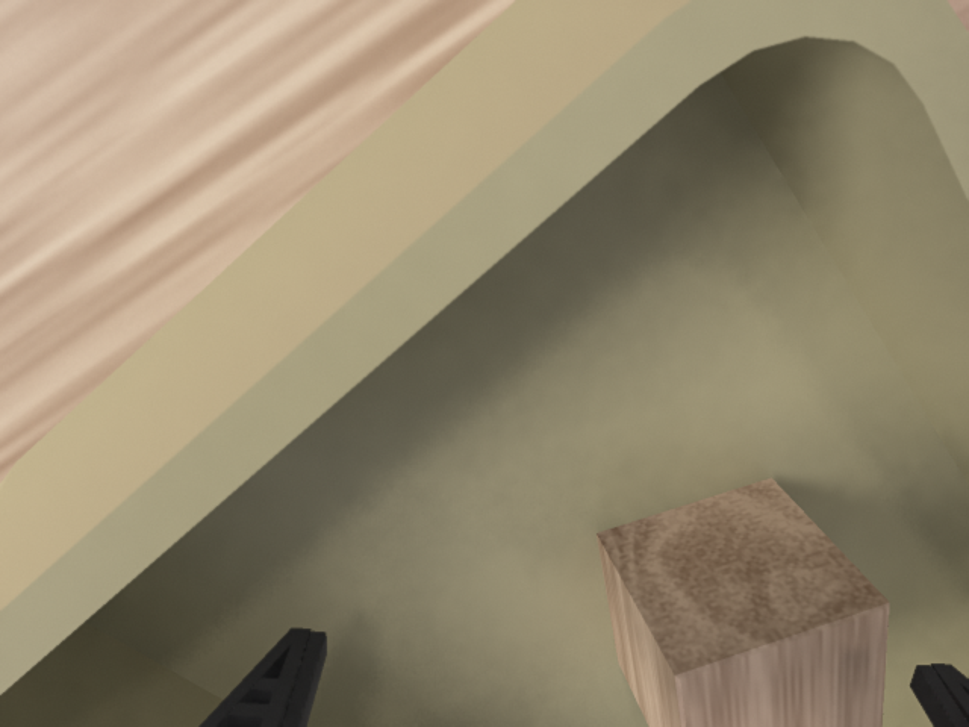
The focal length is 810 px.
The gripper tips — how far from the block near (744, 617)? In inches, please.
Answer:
roughly 1.4 inches
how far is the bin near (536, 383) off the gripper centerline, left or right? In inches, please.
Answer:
left: 0.4 inches
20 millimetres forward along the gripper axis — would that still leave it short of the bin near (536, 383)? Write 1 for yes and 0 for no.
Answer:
1
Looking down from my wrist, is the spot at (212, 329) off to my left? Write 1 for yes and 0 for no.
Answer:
1
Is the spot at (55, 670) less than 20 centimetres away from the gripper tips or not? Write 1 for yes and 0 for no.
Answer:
1
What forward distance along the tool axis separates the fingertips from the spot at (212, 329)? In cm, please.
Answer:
roughly 1.2 centimetres
